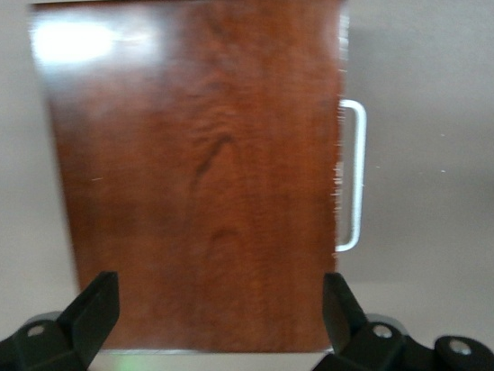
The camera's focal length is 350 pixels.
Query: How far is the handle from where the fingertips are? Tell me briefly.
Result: approx 0.40 m
